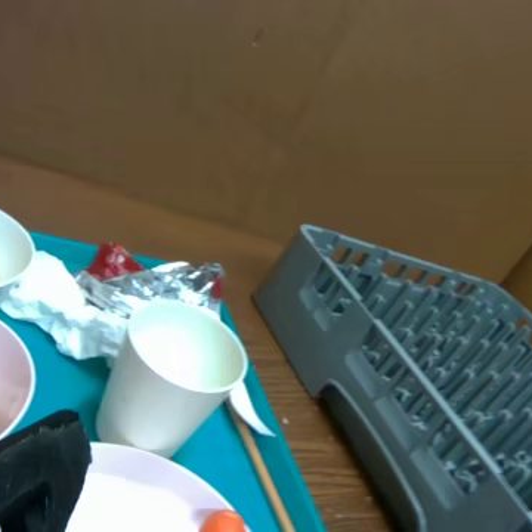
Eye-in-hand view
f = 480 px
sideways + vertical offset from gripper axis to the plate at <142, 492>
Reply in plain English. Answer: Approximately 10.2 cm to the left and 17.2 cm down.
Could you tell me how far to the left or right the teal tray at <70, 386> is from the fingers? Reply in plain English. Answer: 16.5 cm to the left, roughly.
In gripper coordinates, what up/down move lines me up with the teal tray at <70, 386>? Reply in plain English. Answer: For the arm to point straight at the teal tray at <70, 386>, its up/down shift in the tool frame is 14.1 cm down.
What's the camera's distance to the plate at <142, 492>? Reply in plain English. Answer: Somewhere near 28.2 cm.
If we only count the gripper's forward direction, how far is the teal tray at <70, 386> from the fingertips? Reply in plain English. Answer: Approx. 18.2 cm.
